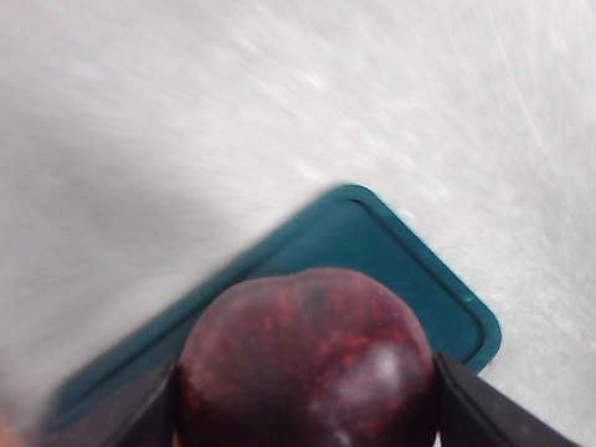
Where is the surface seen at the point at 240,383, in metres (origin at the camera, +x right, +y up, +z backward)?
(-0.011, -0.031, -0.109)

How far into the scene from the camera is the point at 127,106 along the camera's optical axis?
17.15 inches

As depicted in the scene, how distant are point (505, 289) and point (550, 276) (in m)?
0.038

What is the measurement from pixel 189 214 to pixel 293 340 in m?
0.305

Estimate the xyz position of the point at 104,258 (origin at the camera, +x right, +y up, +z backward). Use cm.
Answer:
(-13.0, -2.4, -38.4)

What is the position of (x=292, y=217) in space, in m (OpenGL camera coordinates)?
(-0.004, 0.004, -0.411)

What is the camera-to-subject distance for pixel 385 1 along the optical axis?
0.512 m

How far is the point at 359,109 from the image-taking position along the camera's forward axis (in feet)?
1.507

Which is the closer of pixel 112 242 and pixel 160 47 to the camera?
pixel 112 242

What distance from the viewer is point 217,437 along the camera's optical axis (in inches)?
4.26

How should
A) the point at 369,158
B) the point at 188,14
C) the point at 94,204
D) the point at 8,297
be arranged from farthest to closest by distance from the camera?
1. the point at 188,14
2. the point at 369,158
3. the point at 94,204
4. the point at 8,297

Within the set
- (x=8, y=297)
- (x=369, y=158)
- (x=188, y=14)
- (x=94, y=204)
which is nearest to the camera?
(x=8, y=297)

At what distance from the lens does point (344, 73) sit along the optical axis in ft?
1.552

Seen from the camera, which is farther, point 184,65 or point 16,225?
point 184,65

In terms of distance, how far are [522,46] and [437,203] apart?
187mm

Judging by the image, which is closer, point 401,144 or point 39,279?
point 39,279

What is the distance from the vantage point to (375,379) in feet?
0.352

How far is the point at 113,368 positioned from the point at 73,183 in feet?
0.452

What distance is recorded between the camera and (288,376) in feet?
0.351

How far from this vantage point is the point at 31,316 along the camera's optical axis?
36.2 cm

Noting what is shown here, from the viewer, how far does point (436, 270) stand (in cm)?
39.8

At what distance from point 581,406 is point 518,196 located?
15.9 centimetres

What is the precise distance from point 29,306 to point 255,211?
0.161 metres
